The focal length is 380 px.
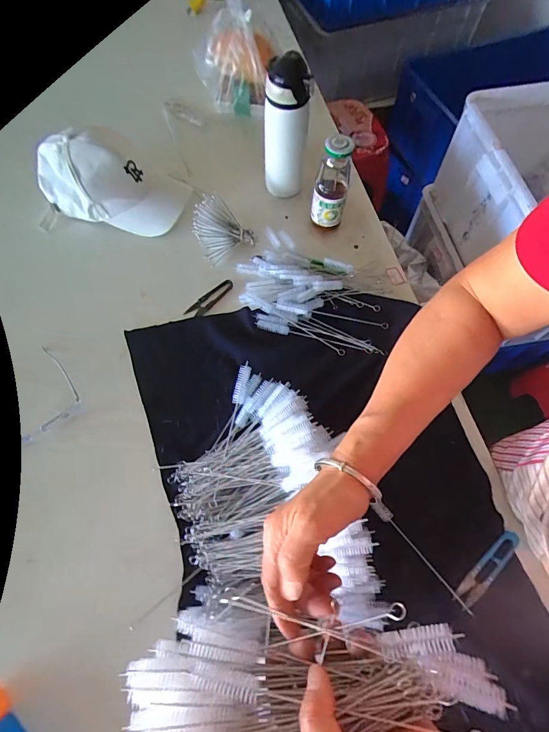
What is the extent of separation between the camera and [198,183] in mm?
818

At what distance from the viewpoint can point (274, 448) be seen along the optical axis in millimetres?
463

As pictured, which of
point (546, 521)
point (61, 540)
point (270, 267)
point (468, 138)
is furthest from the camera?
point (468, 138)

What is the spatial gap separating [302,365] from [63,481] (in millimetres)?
387

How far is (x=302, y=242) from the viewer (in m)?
0.686

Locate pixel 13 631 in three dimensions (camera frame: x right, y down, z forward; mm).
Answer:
(-316, 322, 455)

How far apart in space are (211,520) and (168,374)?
0.781 ft

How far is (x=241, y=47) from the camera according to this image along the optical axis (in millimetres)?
793

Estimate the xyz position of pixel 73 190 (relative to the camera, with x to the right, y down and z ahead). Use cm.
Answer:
(-37.6, -32.9, 70.3)

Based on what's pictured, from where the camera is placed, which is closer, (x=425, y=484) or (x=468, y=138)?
(x=425, y=484)

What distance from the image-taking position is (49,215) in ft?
2.543

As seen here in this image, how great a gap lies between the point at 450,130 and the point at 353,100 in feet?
1.395

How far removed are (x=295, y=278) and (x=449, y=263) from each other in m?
0.523

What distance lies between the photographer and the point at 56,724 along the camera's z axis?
425 millimetres

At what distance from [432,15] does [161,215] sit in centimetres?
111.9

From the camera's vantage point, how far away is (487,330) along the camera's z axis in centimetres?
32.0

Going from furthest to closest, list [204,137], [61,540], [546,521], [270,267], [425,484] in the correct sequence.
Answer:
1. [204,137]
2. [270,267]
3. [425,484]
4. [61,540]
5. [546,521]

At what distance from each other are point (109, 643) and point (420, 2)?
1.672m

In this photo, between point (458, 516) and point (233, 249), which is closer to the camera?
point (458, 516)

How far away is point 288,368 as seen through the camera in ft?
1.988

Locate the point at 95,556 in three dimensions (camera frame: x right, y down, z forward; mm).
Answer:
(-238, 254, 500)

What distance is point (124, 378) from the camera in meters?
0.593

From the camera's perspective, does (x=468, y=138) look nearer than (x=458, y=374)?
No
